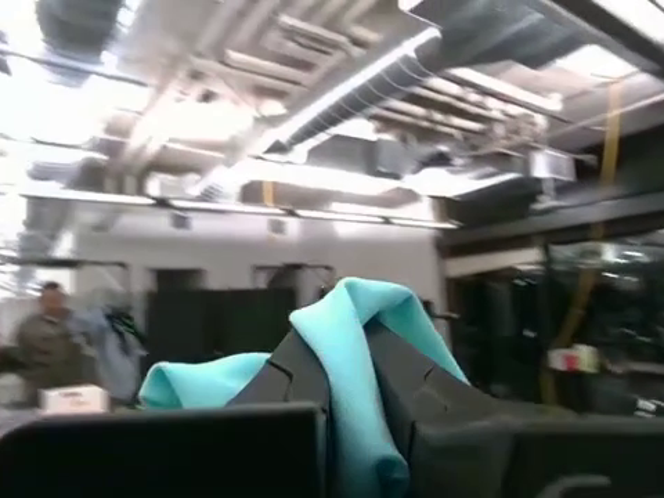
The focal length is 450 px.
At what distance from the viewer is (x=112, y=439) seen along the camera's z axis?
0.111 ft

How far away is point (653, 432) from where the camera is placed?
0.037m

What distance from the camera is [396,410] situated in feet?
0.218

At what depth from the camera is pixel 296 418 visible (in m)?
0.036

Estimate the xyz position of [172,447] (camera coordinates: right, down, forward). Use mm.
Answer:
(-13, 16, 34)

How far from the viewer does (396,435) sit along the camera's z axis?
67 millimetres

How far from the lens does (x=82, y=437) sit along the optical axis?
34 millimetres

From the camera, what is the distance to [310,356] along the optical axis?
0.078 m

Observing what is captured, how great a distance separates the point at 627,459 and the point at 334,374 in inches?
1.67

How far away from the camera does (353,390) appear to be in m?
0.071

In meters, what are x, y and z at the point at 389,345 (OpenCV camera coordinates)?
(0.011, 0.018, 0.084)

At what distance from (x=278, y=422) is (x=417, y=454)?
3.1 centimetres

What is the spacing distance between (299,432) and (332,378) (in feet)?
0.119

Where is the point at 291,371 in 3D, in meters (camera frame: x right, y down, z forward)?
(-0.007, 0.020, 0.072)

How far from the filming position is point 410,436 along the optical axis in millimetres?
62
